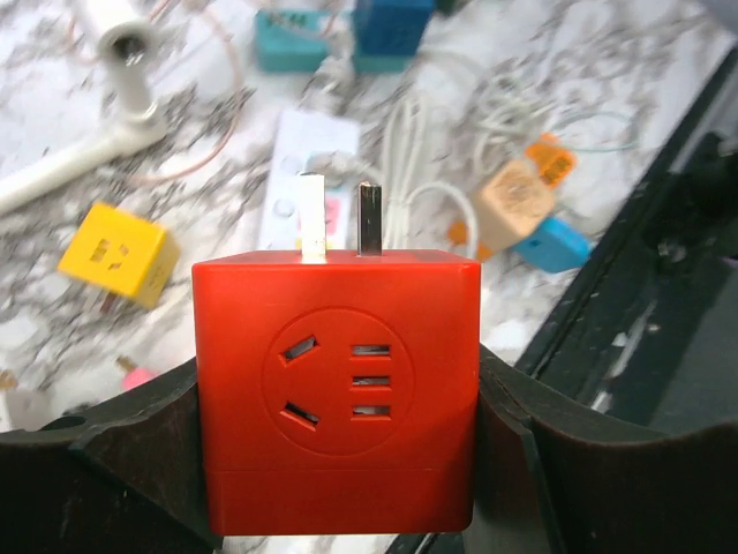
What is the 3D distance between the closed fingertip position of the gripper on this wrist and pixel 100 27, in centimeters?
24.5

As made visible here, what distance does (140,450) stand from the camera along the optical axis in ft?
0.24

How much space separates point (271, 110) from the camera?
451 mm

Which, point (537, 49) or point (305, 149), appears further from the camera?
point (537, 49)

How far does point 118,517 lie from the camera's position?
6.8 cm

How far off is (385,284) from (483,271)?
391 mm

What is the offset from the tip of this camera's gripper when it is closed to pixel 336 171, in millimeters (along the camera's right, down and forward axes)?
(-25, -115, 243)

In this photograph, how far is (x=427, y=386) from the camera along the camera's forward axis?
0.303ft

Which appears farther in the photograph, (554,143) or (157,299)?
(554,143)

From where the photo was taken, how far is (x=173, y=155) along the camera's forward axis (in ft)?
1.38

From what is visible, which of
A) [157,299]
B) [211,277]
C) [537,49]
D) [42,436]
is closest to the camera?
[42,436]

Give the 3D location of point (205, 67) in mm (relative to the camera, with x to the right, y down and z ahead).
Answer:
(-166, -214, 446)

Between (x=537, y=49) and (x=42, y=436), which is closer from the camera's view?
(x=42, y=436)

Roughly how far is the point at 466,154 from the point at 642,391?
31.4cm

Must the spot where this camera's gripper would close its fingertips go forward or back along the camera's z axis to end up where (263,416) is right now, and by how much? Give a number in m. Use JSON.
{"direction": "back", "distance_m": 0.057}

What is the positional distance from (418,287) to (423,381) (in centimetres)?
1.9

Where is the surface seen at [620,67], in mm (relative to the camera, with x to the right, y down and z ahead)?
(317, -274, 569)

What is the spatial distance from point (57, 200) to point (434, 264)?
41.9cm

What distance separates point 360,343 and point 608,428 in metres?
0.04

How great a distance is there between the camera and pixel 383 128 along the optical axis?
0.47m

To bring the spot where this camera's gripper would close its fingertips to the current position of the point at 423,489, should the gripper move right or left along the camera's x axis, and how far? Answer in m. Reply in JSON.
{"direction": "right", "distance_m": 0.017}

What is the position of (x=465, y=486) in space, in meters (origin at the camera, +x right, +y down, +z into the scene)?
(0.020, 0.044, 0.097)

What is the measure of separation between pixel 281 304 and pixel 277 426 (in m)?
0.03

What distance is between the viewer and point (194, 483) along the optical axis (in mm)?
96

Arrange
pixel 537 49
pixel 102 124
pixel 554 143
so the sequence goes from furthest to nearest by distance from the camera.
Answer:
pixel 537 49 > pixel 554 143 > pixel 102 124

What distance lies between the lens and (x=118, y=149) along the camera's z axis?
389 mm

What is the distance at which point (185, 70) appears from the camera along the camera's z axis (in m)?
0.44
